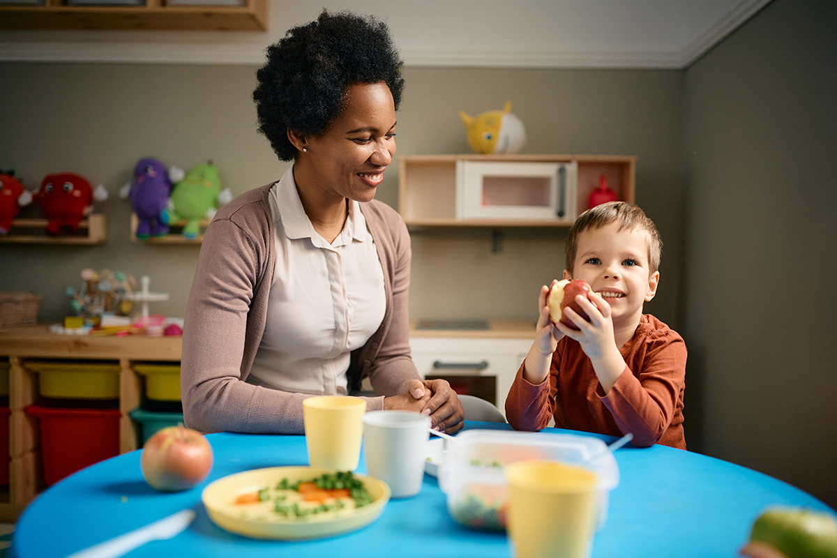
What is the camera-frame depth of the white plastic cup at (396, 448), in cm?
69.7
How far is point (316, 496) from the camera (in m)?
0.662
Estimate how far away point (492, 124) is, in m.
2.805
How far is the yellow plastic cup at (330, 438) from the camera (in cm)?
77.0
